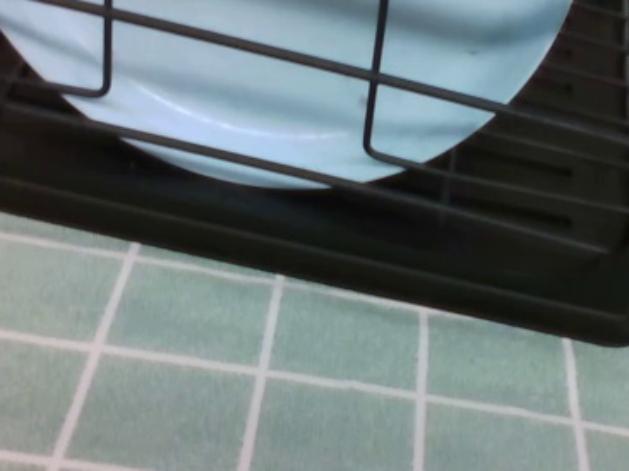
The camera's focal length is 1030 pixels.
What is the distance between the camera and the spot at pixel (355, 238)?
The camera is 35.0cm from the spot at pixel (355, 238).
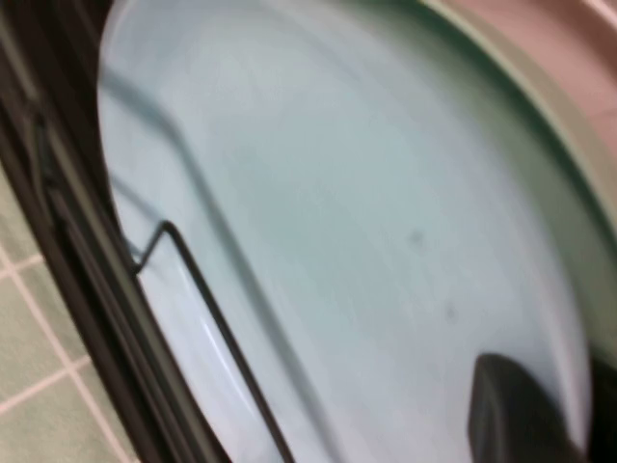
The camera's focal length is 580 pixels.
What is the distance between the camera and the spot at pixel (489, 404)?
The camera is 9.9cm from the spot at pixel (489, 404).
